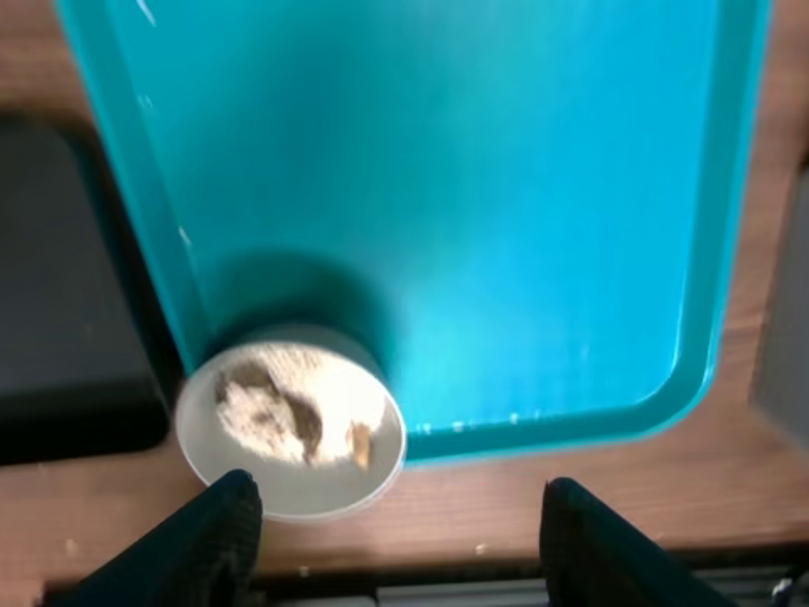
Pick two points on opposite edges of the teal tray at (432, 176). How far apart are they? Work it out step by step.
True size ≈ 30.5 cm
Edges: (135, 230), (735, 230)
Apparent size = 735 − 135 = 600 px
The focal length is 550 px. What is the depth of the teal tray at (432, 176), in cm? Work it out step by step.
Distance = focal length × true size ÷ apparent size = 550 × 30.5 ÷ 600 = 28.0 cm
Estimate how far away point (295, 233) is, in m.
0.288
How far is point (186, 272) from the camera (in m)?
0.292
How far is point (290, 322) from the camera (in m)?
0.311
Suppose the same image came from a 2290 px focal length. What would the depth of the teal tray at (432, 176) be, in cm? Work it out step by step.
Distance = focal length × true size ÷ apparent size = 2290 × 30.5 ÷ 600 = 116.4 cm
